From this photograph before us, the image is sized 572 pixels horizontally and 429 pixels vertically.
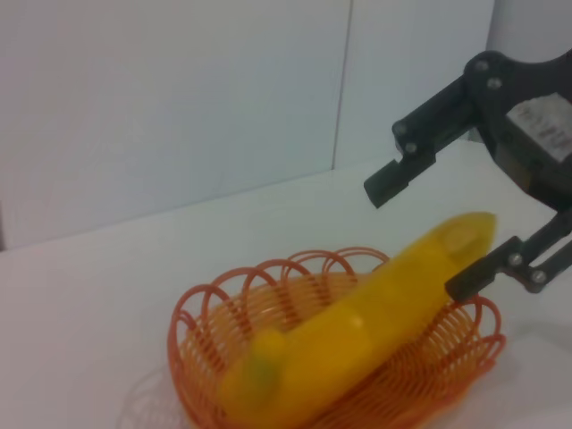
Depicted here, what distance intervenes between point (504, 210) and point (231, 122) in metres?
0.30

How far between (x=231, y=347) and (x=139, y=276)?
138 millimetres

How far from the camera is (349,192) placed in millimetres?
598

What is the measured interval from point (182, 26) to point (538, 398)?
1.215ft

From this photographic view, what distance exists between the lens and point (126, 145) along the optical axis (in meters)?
0.45

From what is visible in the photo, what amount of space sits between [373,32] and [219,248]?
0.36 m

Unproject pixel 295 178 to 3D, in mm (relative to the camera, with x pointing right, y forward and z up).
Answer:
(18, 630, 45)

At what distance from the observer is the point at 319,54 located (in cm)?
58.9

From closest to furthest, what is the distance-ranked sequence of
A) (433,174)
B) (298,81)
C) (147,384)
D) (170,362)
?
(170,362) < (147,384) < (298,81) < (433,174)

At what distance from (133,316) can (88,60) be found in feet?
0.64

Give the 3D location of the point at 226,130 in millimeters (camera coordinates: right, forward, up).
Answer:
(-51, 525, 84)

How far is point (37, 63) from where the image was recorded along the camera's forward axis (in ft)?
1.23

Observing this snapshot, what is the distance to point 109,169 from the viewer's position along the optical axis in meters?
0.44

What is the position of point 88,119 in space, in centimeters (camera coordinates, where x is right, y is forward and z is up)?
(-14.5, 41.7, 7.5)

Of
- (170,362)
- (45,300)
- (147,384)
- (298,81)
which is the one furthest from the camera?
(298,81)

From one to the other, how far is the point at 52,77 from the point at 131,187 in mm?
113

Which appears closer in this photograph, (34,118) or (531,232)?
(34,118)

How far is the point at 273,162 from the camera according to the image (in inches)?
23.31

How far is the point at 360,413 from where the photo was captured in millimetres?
255

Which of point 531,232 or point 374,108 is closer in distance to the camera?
point 531,232

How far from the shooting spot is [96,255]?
0.41m

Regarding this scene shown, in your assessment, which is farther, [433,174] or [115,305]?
[433,174]

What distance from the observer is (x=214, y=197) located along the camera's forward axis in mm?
544
